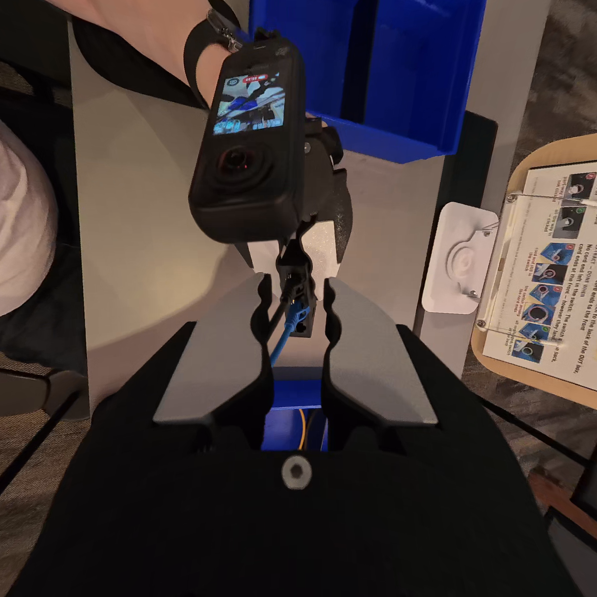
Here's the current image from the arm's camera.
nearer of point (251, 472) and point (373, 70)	Point (251, 472)
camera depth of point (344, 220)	18.3 cm
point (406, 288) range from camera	51.2 cm
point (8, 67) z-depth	79.4 cm
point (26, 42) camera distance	34.2 cm
